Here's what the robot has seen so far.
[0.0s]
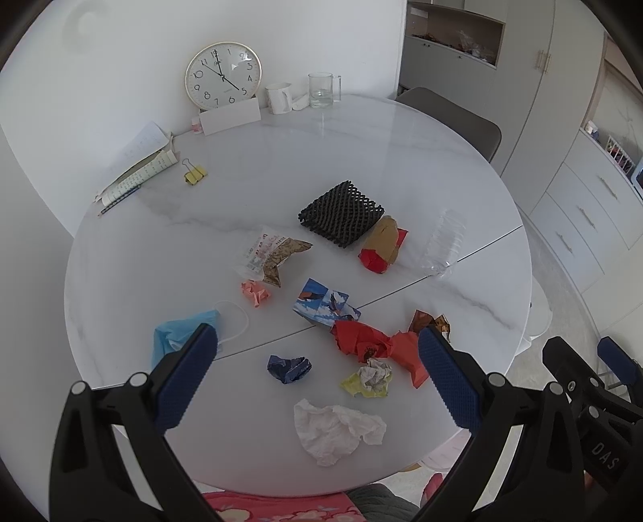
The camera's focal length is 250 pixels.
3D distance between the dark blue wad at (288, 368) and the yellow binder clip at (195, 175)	49 cm
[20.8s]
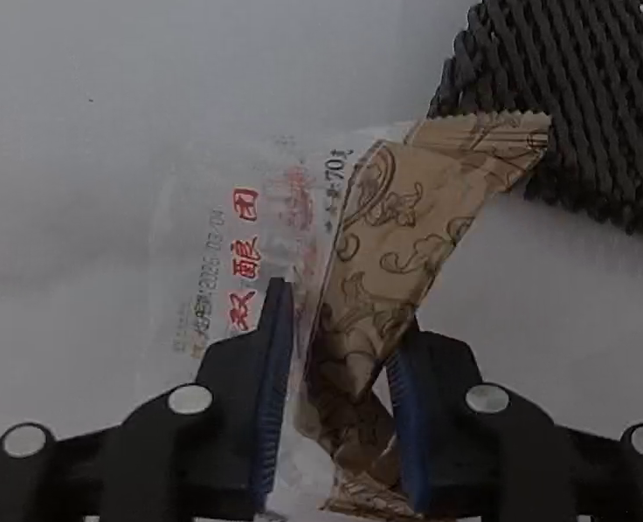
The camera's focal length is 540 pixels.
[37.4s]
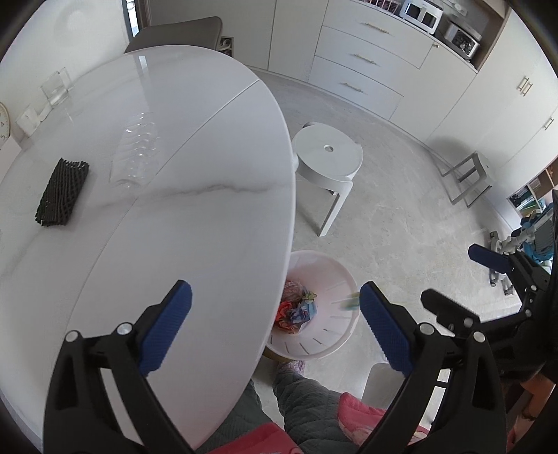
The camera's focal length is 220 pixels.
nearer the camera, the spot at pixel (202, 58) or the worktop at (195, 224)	the worktop at (195, 224)
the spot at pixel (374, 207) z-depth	119 cm
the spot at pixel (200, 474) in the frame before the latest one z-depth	7 cm
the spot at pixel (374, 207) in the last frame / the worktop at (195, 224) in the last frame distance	117 cm
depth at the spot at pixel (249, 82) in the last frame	38 cm
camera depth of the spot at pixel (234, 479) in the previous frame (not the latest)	7 cm
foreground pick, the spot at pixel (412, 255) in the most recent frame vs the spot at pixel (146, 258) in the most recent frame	the spot at pixel (146, 258) in the most recent frame
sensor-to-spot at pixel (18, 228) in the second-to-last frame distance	17 cm
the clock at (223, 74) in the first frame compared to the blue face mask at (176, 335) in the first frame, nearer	the blue face mask
